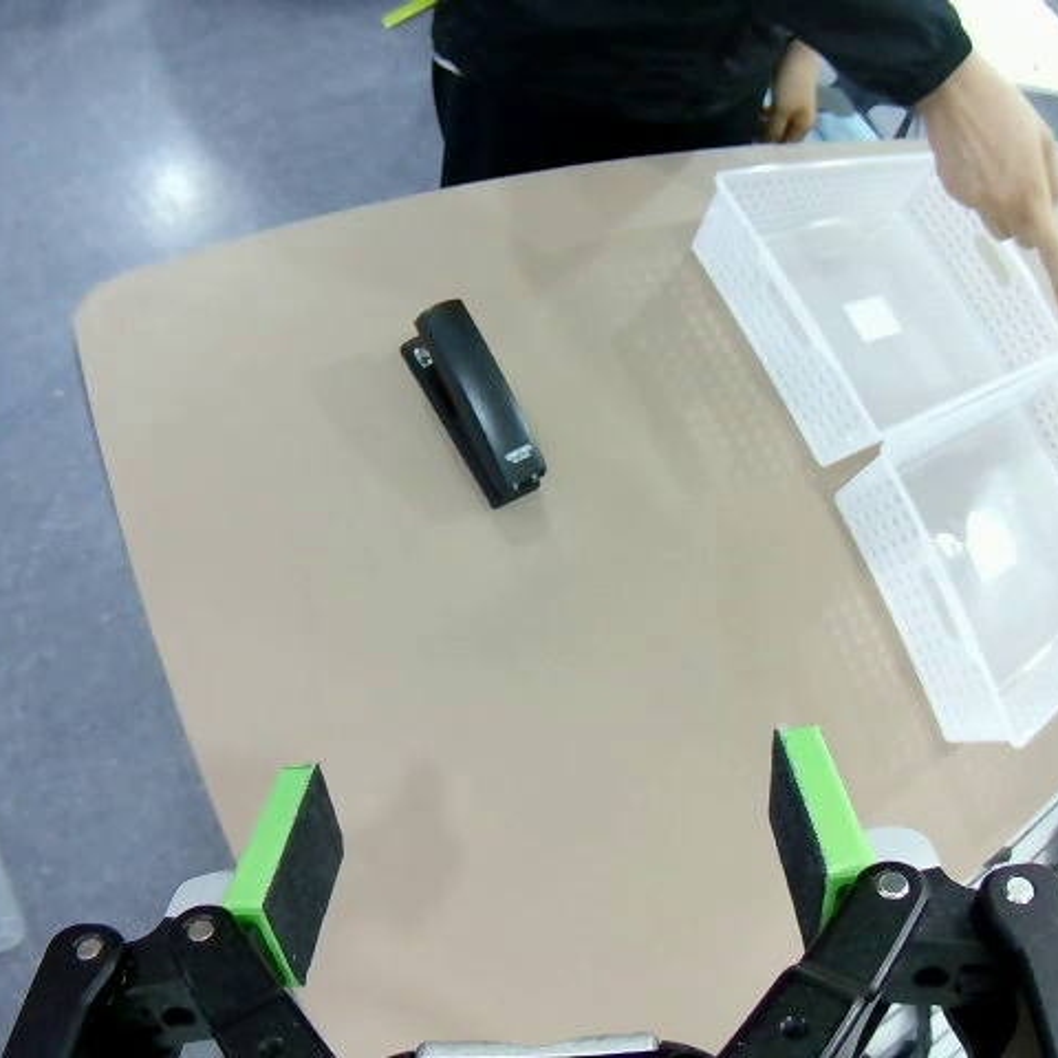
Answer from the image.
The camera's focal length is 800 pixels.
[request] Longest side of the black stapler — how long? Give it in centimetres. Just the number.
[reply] 11.7
